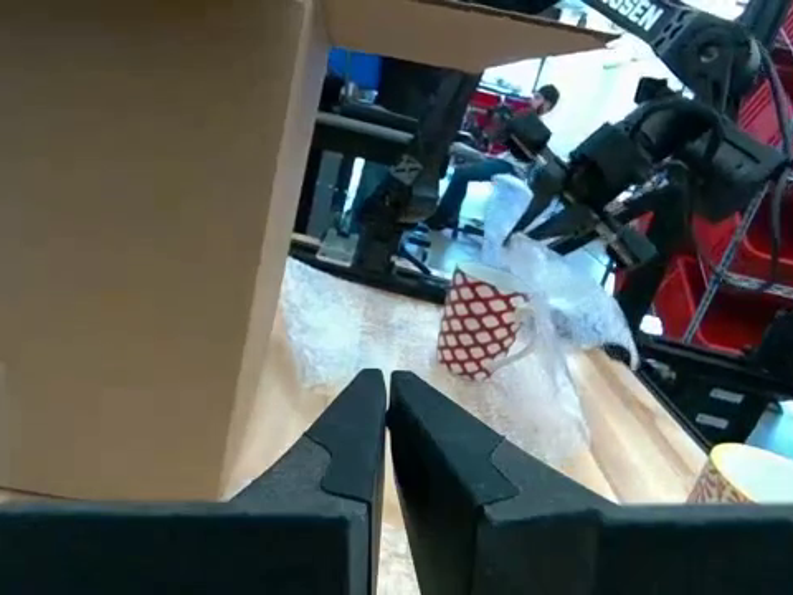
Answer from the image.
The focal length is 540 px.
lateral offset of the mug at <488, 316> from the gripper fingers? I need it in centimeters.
right 12.2 centimetres

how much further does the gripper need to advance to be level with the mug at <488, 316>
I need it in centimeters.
36.5 centimetres

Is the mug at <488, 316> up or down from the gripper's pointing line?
down

